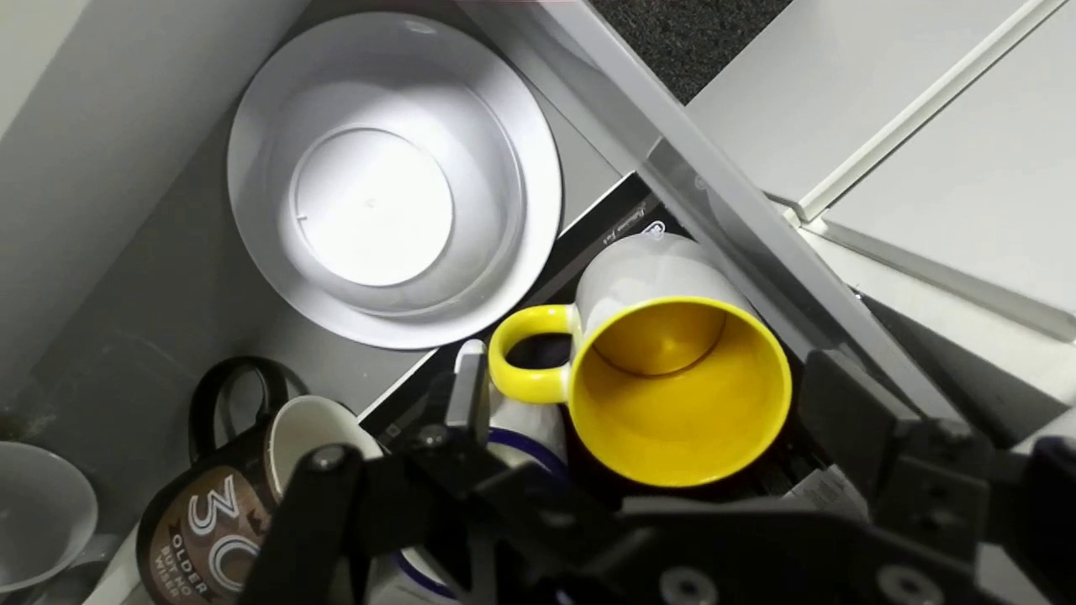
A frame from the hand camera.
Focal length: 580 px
- How far away from the viewer does the upturned white bowl located at column 370, row 206 sit, in centimeters? Digits only.
= 24.9
- the upturned white bowl located at column 370, row 206 how wide
I need it in centimeters. Digits only.
= 16.7
- What's the depth to the dark printed mug located at column 202, row 520, in centimeters? Digits only.
= 26.3
